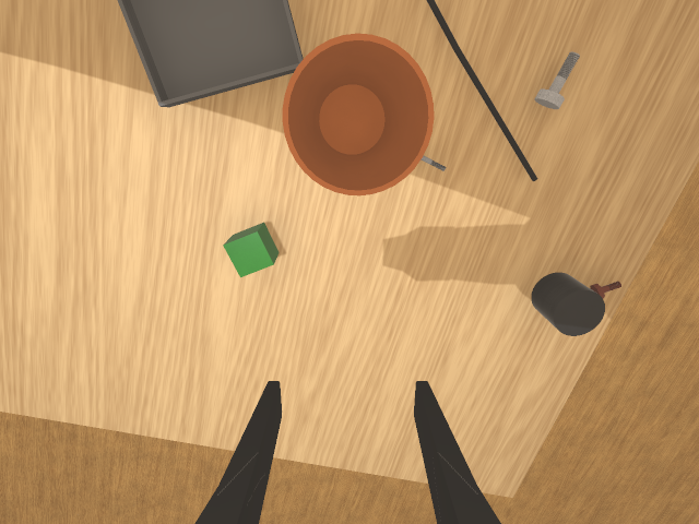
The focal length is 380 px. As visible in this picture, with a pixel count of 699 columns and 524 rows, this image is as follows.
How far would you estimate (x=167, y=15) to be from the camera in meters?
0.266

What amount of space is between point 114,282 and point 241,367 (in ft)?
0.452

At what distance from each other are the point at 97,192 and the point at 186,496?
1.374 metres

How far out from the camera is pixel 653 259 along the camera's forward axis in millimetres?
1061

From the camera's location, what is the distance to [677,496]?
1388 mm

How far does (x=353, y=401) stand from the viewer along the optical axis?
38.9 cm

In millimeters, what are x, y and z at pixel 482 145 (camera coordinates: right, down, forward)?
(106, -93, 306)

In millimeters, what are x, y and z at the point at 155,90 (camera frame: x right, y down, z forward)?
(-137, -121, 269)

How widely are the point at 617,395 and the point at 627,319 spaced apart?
0.279 meters

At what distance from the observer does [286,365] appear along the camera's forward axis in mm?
372

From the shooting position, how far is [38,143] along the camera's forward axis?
0.969 feet

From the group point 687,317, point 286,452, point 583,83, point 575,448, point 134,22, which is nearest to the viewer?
point 134,22

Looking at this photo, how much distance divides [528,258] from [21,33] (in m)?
0.428

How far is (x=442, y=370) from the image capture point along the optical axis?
0.379 metres

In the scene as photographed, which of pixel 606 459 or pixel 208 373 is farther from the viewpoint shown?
pixel 606 459

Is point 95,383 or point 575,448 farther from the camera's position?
point 575,448

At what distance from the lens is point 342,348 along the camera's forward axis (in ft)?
1.205
